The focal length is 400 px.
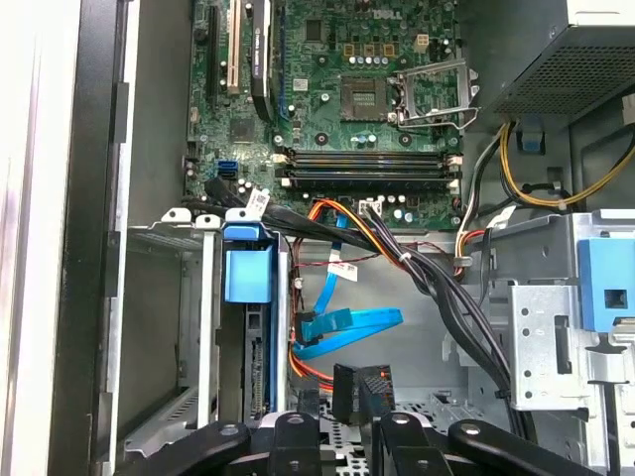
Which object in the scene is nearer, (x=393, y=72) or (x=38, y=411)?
(x=38, y=411)

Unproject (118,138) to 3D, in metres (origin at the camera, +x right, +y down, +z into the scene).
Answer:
(-0.097, -0.052, 0.194)

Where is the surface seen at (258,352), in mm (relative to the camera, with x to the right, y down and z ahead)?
(-29, 56, 201)

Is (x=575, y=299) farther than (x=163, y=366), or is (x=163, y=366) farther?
(x=163, y=366)

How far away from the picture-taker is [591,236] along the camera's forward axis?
0.647 ft

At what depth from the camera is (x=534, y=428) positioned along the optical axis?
0.210m

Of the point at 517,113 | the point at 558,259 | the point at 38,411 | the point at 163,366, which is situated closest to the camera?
the point at 38,411

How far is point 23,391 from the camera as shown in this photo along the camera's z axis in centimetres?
19.4

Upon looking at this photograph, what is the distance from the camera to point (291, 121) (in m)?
0.353

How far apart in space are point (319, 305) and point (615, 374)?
17.3 cm

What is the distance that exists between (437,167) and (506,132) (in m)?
0.066

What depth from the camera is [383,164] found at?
33.8 cm

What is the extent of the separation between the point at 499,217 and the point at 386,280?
116 mm

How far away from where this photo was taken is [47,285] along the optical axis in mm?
356

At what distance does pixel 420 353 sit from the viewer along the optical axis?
0.349m

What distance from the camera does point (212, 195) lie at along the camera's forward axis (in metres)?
0.323
